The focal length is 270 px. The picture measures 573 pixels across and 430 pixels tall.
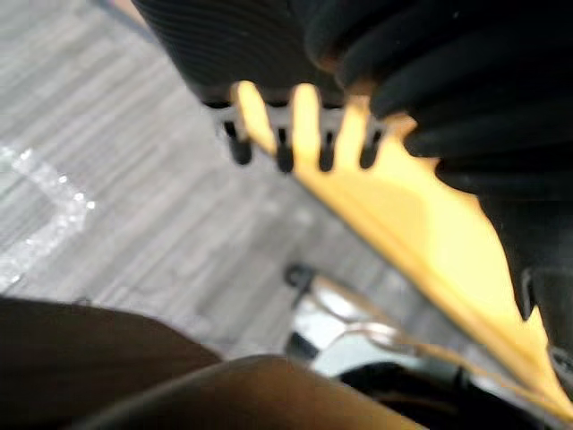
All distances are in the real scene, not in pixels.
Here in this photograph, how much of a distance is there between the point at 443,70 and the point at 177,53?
0.07m

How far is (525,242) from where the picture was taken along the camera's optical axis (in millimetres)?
85

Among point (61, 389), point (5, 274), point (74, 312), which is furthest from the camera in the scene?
point (5, 274)

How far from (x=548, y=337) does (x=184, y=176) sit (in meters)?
0.61

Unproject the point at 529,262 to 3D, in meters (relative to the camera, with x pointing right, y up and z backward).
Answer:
(0.077, -0.013, -0.089)

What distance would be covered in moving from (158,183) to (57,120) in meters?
0.25

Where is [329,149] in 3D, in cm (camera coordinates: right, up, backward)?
(1.8, 3.9, -14.4)

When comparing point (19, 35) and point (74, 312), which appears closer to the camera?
point (74, 312)

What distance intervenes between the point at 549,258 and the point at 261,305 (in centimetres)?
52.8

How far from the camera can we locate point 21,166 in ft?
1.82

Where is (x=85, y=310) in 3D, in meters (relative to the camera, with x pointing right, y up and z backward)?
(-0.073, -0.031, -0.095)

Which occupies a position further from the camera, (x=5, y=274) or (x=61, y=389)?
(x=5, y=274)

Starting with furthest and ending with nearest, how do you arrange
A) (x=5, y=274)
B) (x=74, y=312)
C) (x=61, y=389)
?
(x=5, y=274)
(x=74, y=312)
(x=61, y=389)

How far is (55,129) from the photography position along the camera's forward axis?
579 millimetres

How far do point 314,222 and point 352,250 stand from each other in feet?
0.34

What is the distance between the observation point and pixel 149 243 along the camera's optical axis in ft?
1.83

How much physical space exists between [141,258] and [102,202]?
14.3 centimetres

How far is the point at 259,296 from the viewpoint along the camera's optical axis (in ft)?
1.86

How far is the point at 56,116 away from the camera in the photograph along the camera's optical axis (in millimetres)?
584

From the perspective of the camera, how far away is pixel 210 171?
0.60m

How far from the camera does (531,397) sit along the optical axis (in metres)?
0.16

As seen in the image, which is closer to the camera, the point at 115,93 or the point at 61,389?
the point at 61,389

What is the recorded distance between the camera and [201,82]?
0.294ft
